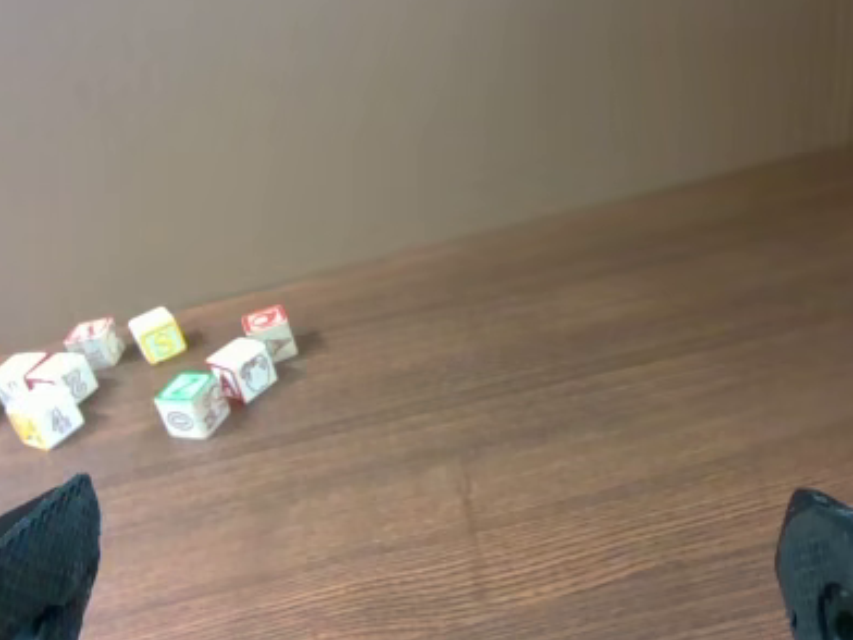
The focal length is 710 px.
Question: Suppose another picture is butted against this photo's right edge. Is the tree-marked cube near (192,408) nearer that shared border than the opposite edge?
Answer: No

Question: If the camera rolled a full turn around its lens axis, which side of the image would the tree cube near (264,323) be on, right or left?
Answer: Left

